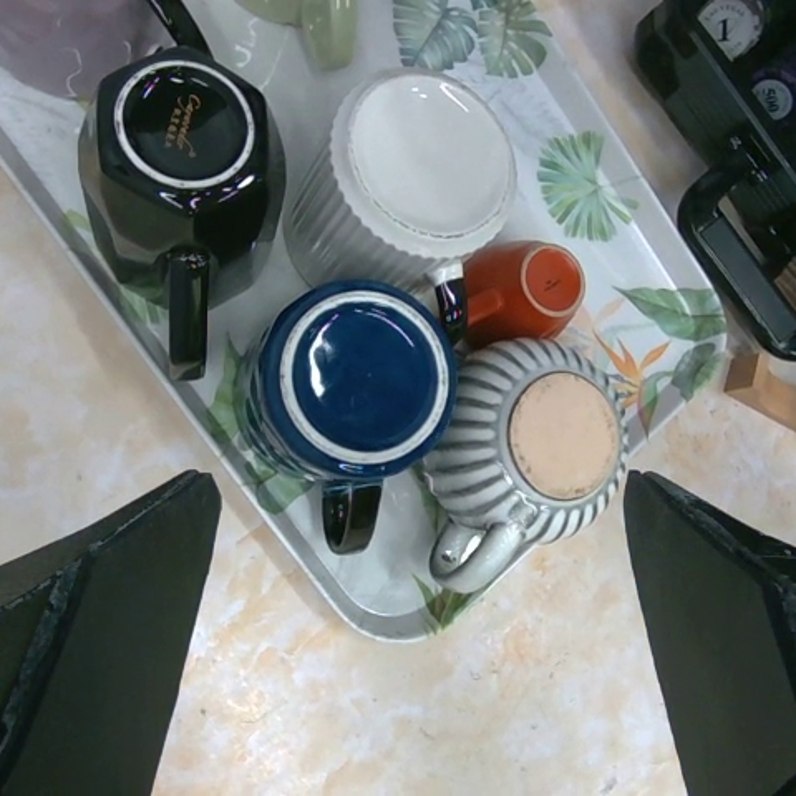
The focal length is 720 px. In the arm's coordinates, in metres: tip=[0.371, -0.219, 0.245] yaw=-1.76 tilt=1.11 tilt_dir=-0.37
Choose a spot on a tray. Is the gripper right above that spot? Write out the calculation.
Tray: pixel (647, 327)
Spot straight below the gripper: (271, 522)
Gap right in the picture ≈ 0.230 m
Gap up in the picture ≈ 0.126 m
Picture right, in the arm's axes = (cos(yaw), sin(yaw)) = (cos(-1.76), sin(-1.76)) = (-0.188, -0.982)
Picture up, in the arm's axes = (-sin(yaw), cos(yaw)) = (0.982, -0.188)
Move = gap right × picture right + gap up × picture up = 0.230 × (-0.188, -0.982) + 0.126 × (0.982, -0.188) = (0.080, -0.250) m
Goal = tip + move = (0.371, -0.219) + (0.080, -0.250) = (0.451, -0.469) m
Length of the move = √(0.080² + (-0.250)²) = 0.262 m
Lined up (within 0.02 m)? 0.262 ≥ 0.02, so no
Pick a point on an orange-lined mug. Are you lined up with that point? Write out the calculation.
Orange-lined mug: pixel (526, 282)
Spot straight below the gripper: (271, 522)
Gap right in the picture ≈ 0.113 m
Gap up in the picture ≈ 0.117 m
Picture right, in the arm's axes = (cos(yaw), sin(yaw)) = (cos(-1.76), sin(-1.76)) = (-0.188, -0.982)
Picture up, in the arm's axes = (-sin(yaw), cos(yaw)) = (0.982, -0.188)
Move = gap right × picture right + gap up × picture up = 0.113 × (-0.188, -0.982) + 0.117 × (0.982, -0.188) = (0.094, -0.133) m
Goal = tip + move = (0.371, -0.219) + (0.094, -0.133) = (0.465, -0.352) m
Length of the move = √(0.094² + (-0.133)²) = 0.163 m
Lined up (within 0.02 m)? 0.163 ≥ 0.02, so no
